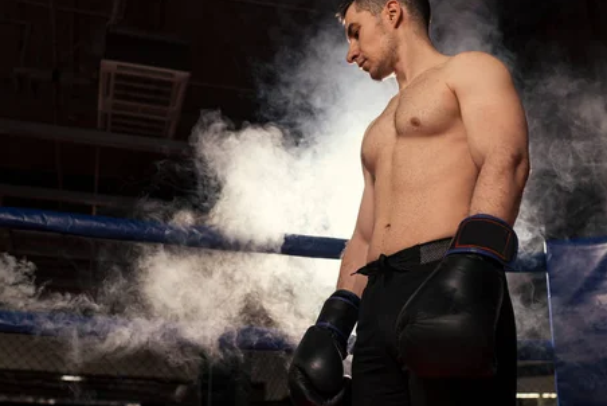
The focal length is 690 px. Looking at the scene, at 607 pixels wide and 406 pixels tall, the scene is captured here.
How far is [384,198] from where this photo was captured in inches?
67.6

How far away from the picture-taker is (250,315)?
2.74 metres

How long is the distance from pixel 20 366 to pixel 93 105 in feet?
19.8

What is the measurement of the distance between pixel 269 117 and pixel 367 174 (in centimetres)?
570

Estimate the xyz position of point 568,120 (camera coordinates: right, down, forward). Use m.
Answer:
(1.70, -0.53, 4.41)

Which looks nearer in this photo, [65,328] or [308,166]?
[65,328]

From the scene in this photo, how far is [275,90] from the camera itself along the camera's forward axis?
7625mm

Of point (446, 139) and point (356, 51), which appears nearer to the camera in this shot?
point (446, 139)

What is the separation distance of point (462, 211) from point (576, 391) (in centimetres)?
90

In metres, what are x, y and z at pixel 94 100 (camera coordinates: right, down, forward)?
(-2.17, -1.07, 7.23)

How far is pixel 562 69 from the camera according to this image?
15.6 feet

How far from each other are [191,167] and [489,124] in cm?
714

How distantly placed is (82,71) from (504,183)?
6.08 metres

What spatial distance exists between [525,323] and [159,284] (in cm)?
379

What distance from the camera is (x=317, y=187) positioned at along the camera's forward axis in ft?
10.5

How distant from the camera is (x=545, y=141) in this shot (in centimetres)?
460

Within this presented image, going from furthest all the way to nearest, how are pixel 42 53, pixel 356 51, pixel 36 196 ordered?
pixel 36 196 > pixel 42 53 > pixel 356 51

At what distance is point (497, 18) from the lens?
4857 millimetres

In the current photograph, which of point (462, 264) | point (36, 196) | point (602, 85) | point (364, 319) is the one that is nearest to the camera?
point (462, 264)

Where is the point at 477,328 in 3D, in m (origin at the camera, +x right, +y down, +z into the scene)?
(0.31, 0.22, 1.21)

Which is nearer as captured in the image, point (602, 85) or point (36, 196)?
point (602, 85)

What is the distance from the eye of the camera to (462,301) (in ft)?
4.07

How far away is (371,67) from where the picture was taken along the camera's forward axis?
190cm
